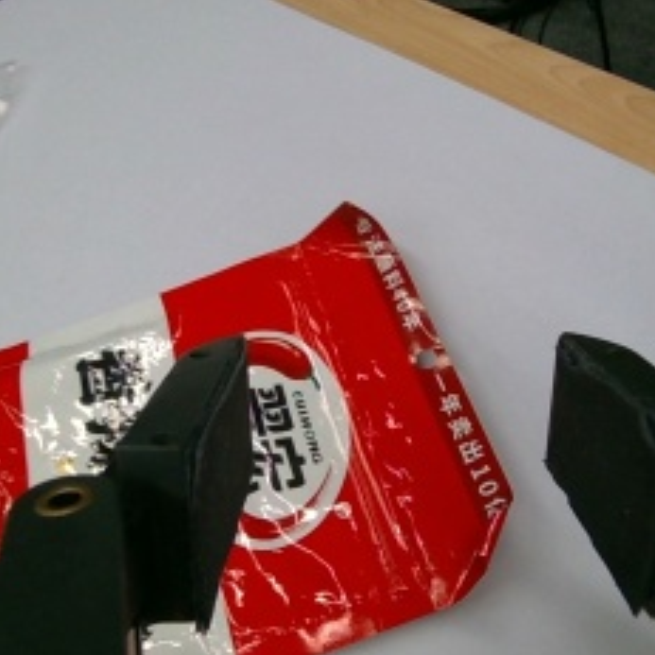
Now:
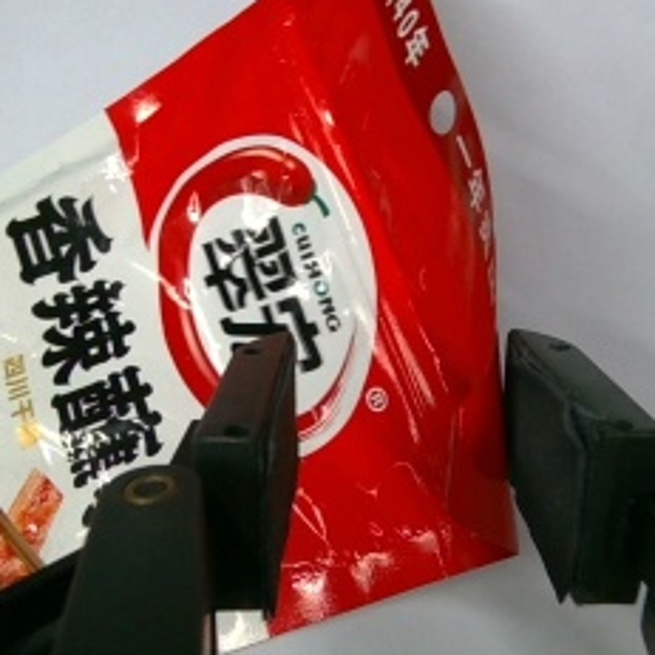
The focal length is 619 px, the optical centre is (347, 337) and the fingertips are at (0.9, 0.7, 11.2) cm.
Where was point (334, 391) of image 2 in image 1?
[312, 502]
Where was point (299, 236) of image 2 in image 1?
[297, 399]
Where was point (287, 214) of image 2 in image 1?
[290, 384]
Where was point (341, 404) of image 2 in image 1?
[316, 512]
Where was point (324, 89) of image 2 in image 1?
[324, 309]
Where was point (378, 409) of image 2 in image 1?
[344, 517]
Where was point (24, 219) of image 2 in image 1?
[90, 360]
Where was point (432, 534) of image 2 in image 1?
[388, 591]
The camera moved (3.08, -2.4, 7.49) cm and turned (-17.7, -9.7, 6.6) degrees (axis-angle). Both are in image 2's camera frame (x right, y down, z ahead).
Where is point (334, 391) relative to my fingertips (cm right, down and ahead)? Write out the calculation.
Same point in image 1: (312, 502)
Lens distortion: small
Without the rotation = (312, 502) rotated by (17.7, 9.7, -6.6) degrees = (425, 304)
Disparity in x = 425 - 334 = 91 px
Pixels from centre = 425 - 347 = 78 px
Depth = (focal length * move right - pixels from centre * move ahead) / disparity = (619 * 3.08 - 78 * 7.49) / 91 = (1906.52 - 584.22) / 91 = 1322.3 / 91 = 14.5 cm
Right of the camera = (x - centre x) * depth / focal length = (334 - 347) * 14.5 / 619 = -0.3 cm
Down from the camera = (y - centre y) * depth / focal length = (391 - 337) * 14.5 / 619 = 1.3 cm
Offset = (right, down, depth) - fingertips = (-0.3, 1.3, 14.5) - (0.9, 0.7, 11.2) = (-1.2, 0.6, 3.3) cm
Between the fingers? no
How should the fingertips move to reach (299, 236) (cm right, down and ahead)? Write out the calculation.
Same point in image 1: (297, 399)
Lens distortion: small
Without the rotation = (297, 399) rotated by (17.7, 9.7, -6.6) degrees = (399, 205)
Disparity in x = 399 - 299 = 100 px
Pixels from centre = 399 - 347 = 52 px
Depth = (focal length * move right - pixels from centre * move ahead) / disparity = (619 * 3.08 - 52 * 7.49) / 100 = (1906.52 - 389.48) / 100 = 1517.04 / 100 = 15.2 cm
Right of the camera = (x - centre x) * depth / focal length = (299 - 347) * 15.2 / 619 = -1.2 cm
Down from the camera = (y - centre y) * depth / focal length = (236 - 337) * 15.2 / 619 = -2.5 cm
Offset = (right, down, depth) - fingertips = (-1.2, -2.5, 15.2) - (0.9, 0.7, 11.2) = (-2.1, -3.2, 4.0) cm
Between the fingers? no
